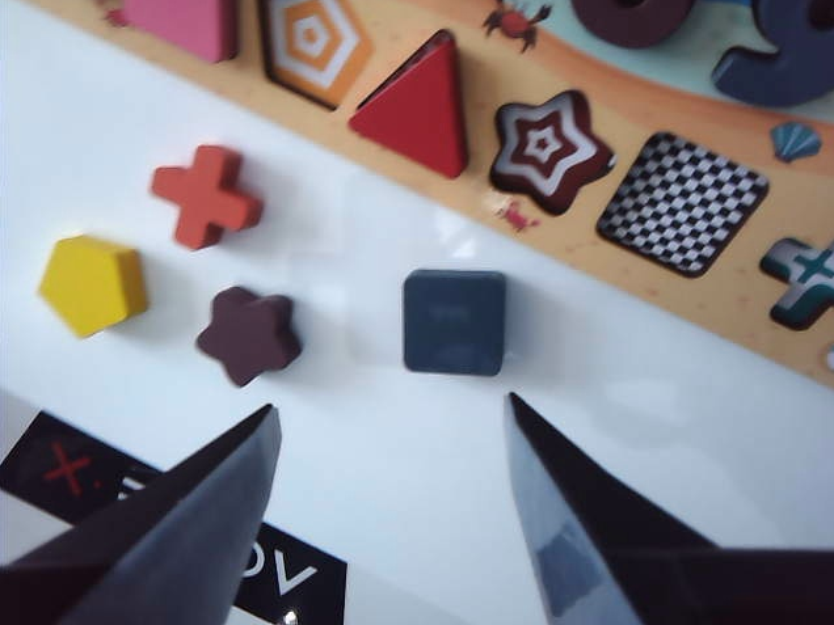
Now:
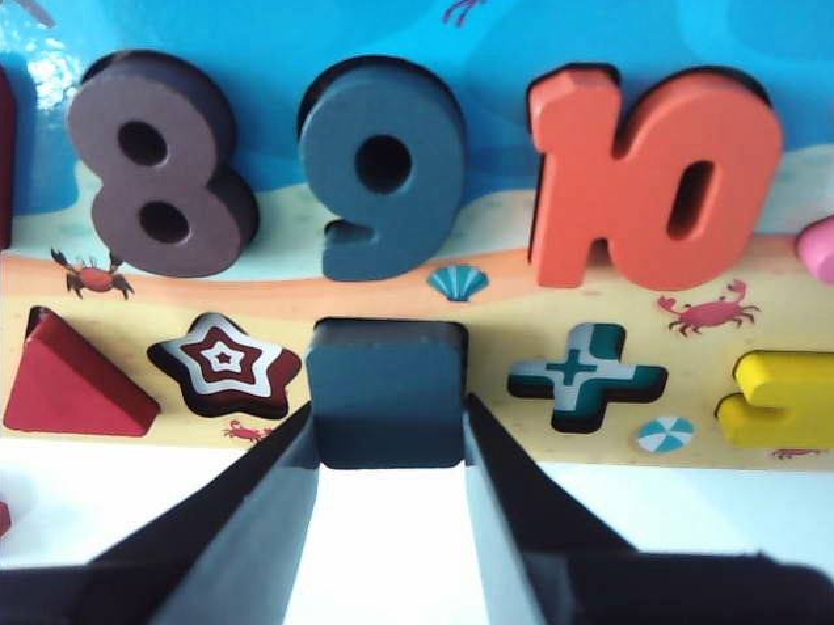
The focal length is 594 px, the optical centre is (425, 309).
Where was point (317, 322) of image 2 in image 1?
[656, 134]
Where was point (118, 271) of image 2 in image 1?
[537, 24]
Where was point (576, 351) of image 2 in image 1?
[829, 252]
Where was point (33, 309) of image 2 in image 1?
[440, 31]
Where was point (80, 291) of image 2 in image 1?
[492, 30]
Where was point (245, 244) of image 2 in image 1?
[670, 33]
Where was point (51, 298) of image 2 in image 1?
[464, 27]
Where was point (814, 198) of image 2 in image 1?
out of view
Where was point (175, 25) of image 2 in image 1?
out of view
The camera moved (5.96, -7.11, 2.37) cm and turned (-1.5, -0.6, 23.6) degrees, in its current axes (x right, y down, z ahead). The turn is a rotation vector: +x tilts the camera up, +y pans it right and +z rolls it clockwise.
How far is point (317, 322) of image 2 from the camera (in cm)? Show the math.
In image 1: (656, 134)
Lens distortion: small
With the camera's turn undone = (656, 134) rotated by (1.5, 0.6, -23.6) degrees = (571, 36)
Parallax in y = 36 - 322 = -286 px
Pixels from centre = 36 - 309 = -273 px
Depth = (focal length × move down - pixels from centre × move ahead) / parallax = (594 × (-7.11) - (-273) × 2.37) / (-286) = (-4223.34 - (-647.01)) / (-286) = -3576.33 / (-286) = 12.5 cm
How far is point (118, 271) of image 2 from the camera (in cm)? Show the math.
In image 1: (537, 24)
Lens distortion: small
With the camera's turn undone = (537, 24) rotated by (1.5, 0.6, -23.6) degrees = (416, -18)
Parallax in x = 416 - 118 = 298 px
Pixels from centre = 416 - 425 = -9 px
Depth = (focal length × move right - pixels from centre × move ahead) / parallax = (594 × 5.96 - (-9) × 2.37) / 298 = (3540.24 - (-21.33)) / 298 = 3561.57 / 298 = 12.0 cm
